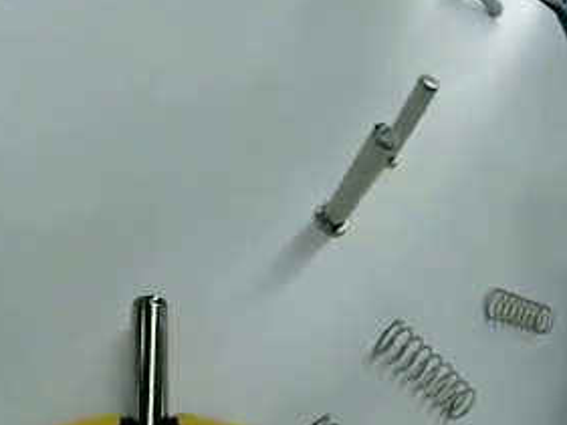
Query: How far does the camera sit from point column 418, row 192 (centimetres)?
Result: About 24.8 cm
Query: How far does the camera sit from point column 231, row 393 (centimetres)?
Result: About 14.3 cm
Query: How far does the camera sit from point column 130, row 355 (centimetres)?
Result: About 13.8 cm
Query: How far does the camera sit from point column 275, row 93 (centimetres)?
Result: About 26.0 cm
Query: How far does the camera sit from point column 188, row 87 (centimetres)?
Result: About 23.8 cm
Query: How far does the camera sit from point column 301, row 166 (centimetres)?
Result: About 22.6 cm
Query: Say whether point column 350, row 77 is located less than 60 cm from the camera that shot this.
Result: Yep
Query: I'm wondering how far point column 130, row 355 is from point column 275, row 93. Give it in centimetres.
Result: About 18.1 cm
